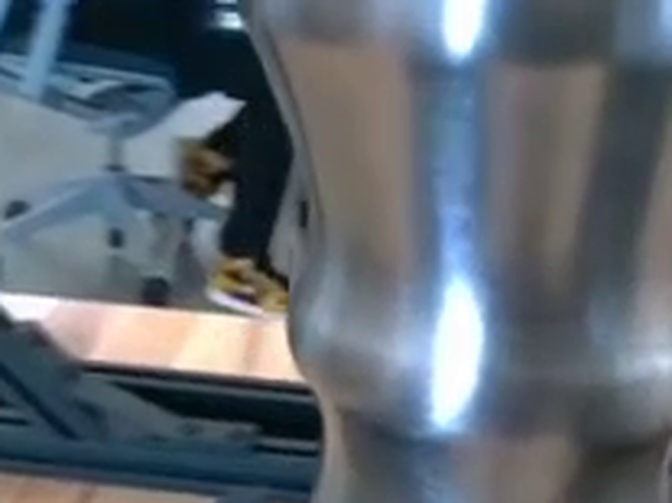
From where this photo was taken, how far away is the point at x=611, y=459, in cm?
7.8 cm
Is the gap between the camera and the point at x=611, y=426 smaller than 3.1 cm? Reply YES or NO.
NO
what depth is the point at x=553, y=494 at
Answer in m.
0.077 m
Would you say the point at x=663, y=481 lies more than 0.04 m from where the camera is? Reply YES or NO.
YES
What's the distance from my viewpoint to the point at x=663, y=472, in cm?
8.4 cm
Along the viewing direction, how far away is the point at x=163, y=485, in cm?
40.6 cm
